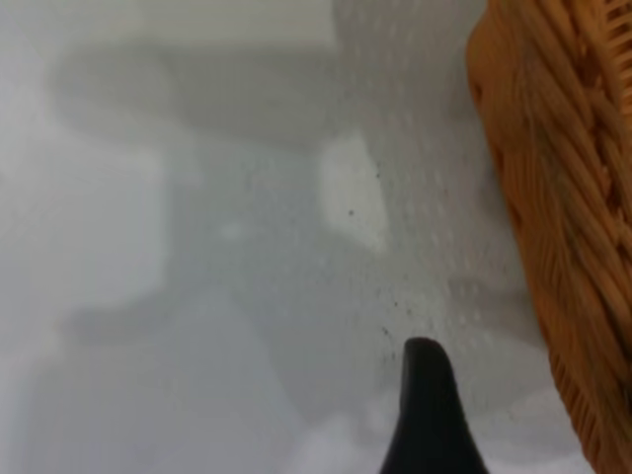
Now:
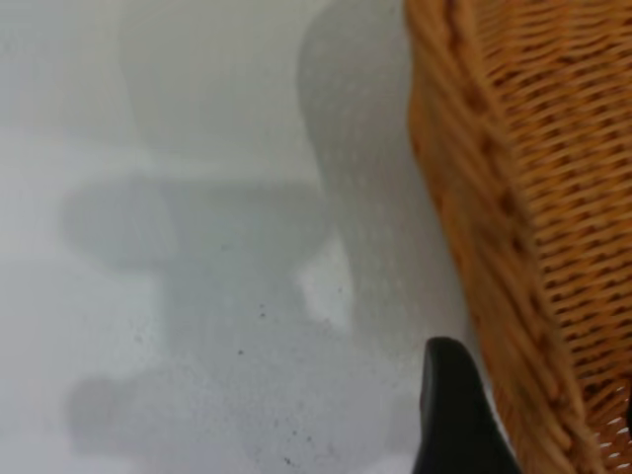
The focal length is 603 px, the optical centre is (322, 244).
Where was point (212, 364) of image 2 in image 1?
[323, 223]
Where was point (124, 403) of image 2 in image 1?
[229, 251]
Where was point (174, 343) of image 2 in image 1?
[285, 194]
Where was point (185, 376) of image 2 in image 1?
[293, 231]
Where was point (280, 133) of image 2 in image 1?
out of view
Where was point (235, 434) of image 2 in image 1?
[338, 298]
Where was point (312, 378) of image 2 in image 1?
[424, 251]
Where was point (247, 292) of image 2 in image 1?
[368, 149]
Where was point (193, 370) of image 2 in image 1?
[302, 226]
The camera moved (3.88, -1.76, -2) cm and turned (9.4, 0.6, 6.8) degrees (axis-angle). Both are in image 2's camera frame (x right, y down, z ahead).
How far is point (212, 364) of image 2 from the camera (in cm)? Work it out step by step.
In image 1: (323, 223)
Lens distortion: small
Corrected for the turn = (323, 223) rotated by (-9.4, -0.6, -6.8) degrees = (320, 323)
Parallax in x = 320 - 212 = 108 px
Pixels from centre = 320 - 322 = -2 px
Depth = (focal length × move right - pixels from centre × move ahead) / parallax = (603 × 3.88 - (-2) × (-2)) / 108 = (2339.64 - 4) / 108 = 2335.64 / 108 = 21.6 cm
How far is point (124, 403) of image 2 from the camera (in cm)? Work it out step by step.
In image 1: (229, 251)
Lens distortion: small
Corrected for the turn = (229, 251) rotated by (-9.4, -0.6, -6.8) degrees = (228, 363)
Parallax in x = 228 - 124 = 104 px
Pixels from centre = 228 - 322 = -94 px
Depth = (focal length × move right - pixels from centre × move ahead) / parallax = (603 × 3.88 - (-94) × (-2)) / 104 = (2339.64 - 188) / 104 = 2151.64 / 104 = 20.7 cm
